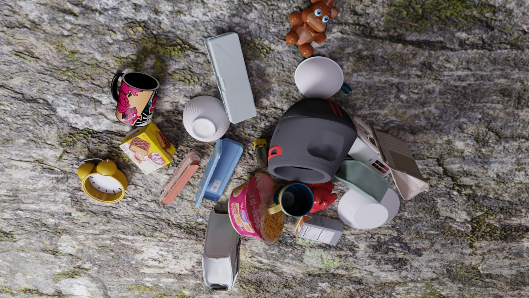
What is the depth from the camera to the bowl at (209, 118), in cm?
91.1
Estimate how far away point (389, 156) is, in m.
0.839
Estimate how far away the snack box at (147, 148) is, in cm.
95.7
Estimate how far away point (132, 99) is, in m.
0.835
